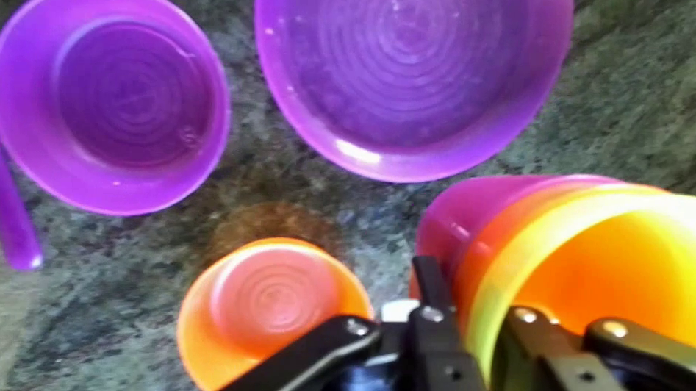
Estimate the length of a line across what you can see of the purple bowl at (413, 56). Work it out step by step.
Real size ≈ 17.6 cm
Opposite edges: (265, 76), (556, 76)
Size in the image = 556 − 265 = 291 px
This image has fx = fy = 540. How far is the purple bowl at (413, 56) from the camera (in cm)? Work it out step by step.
Depth = focal length × real size / size in the image = 540 × 17.6 / 291 = 32.7 cm
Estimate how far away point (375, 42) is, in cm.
32.8
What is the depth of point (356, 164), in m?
0.336
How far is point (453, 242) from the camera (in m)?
0.163
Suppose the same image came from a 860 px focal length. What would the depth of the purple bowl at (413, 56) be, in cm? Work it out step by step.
Depth = focal length × real size / size in the image = 860 × 17.6 / 291 = 52.0 cm
